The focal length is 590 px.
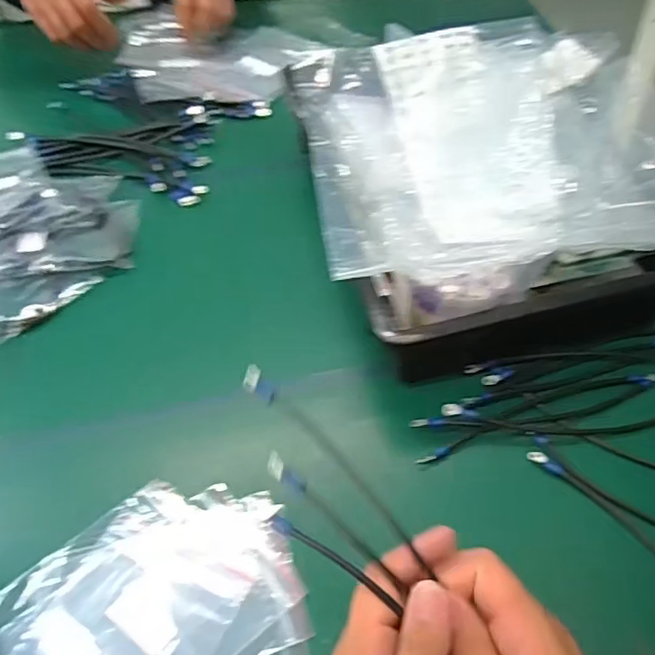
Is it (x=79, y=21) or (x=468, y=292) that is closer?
(x=468, y=292)

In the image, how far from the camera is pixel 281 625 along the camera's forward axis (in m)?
0.384

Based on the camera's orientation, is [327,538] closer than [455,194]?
Yes

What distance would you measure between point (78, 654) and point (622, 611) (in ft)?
1.236

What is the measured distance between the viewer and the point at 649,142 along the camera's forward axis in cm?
52.4

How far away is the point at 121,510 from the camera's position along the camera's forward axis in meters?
0.467

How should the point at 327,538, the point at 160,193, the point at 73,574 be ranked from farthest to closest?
the point at 160,193 > the point at 73,574 > the point at 327,538

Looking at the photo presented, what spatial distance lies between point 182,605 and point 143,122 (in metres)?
0.607

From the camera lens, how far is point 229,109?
81.1cm

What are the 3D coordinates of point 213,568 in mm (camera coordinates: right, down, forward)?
(-81, 176, 417)

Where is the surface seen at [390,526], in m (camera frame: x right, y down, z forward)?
(0.036, 0.111, 0.310)

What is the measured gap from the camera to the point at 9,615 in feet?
1.366

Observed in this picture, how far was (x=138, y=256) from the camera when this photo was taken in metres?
0.663

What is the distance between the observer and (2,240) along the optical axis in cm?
65.4

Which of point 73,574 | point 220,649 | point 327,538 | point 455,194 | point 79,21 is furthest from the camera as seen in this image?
point 79,21

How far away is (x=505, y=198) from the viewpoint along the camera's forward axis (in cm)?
52.2

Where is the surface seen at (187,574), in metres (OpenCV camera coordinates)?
(-0.098, 0.180, 0.416)

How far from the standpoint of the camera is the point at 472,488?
0.455 meters

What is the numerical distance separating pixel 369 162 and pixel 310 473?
38.2cm

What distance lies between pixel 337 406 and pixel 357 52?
16.85 inches

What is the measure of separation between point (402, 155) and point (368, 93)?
0.439ft

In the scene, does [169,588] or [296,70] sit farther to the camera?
[296,70]

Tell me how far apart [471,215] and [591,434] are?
21.8 cm
